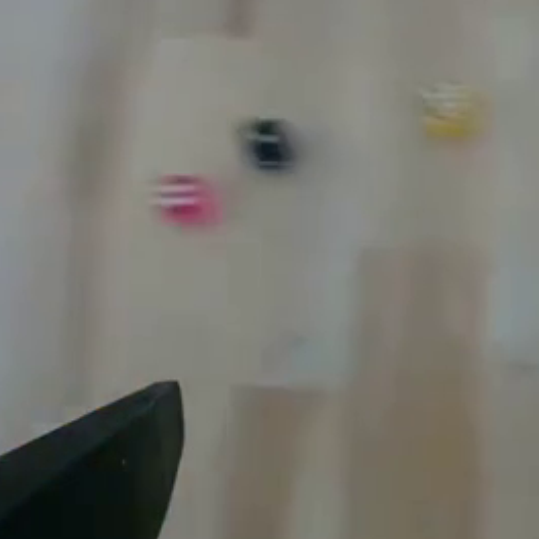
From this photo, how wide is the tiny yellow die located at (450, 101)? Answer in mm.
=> 20 millimeters
